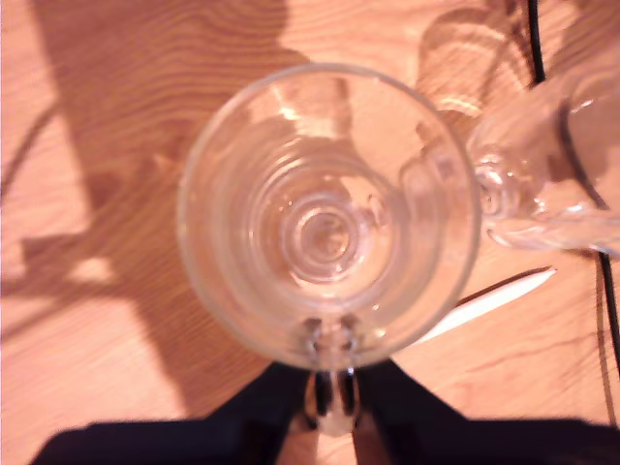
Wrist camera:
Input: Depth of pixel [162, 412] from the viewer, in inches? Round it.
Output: 8 inches
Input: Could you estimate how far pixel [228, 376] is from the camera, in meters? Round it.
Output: 0.21 meters
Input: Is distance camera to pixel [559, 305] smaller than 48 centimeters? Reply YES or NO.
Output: YES
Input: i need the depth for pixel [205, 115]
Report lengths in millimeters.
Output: 196 millimeters
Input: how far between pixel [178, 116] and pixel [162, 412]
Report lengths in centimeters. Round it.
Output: 13 centimeters
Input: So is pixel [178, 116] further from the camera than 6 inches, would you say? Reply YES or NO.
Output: YES
